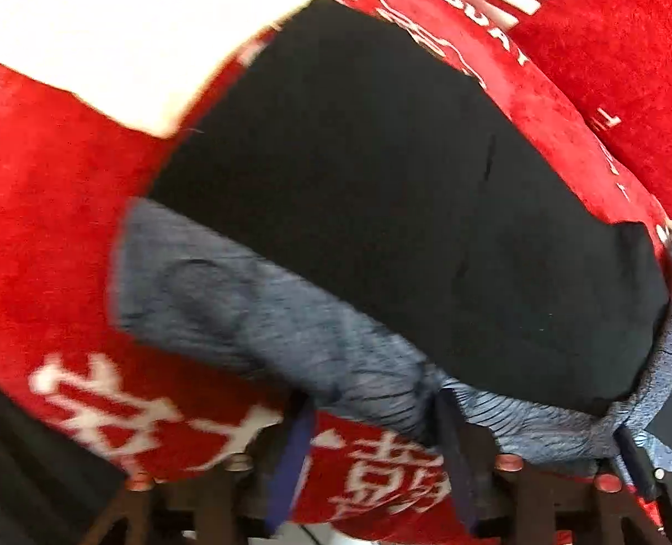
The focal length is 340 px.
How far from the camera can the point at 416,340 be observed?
11.5 centimetres

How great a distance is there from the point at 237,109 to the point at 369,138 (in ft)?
0.167

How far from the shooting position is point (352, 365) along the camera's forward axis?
0.344ft

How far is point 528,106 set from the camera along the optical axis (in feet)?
0.889

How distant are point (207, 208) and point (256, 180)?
1.9 centimetres

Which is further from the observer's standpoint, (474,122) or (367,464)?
(474,122)

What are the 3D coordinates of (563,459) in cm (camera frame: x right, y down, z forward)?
(12.6, 10.3, 13.7)

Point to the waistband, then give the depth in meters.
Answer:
(273,313), 0.099 meters

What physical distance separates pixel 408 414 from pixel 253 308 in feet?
0.207

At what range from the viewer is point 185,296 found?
0.093 meters

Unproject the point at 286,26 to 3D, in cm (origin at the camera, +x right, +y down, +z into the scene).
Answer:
(-2.6, -11.3, 12.5)

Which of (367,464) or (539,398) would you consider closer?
(367,464)

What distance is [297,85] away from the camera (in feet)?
0.390

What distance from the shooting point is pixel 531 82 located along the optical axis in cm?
29.3

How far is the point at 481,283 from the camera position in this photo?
133 millimetres

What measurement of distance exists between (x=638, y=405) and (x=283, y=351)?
0.228 m

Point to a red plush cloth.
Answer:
(24, 198)

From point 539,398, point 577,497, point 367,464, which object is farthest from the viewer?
point 539,398

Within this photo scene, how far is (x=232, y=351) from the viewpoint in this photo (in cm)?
9.7

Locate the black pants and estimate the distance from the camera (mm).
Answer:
(400,221), 121 mm
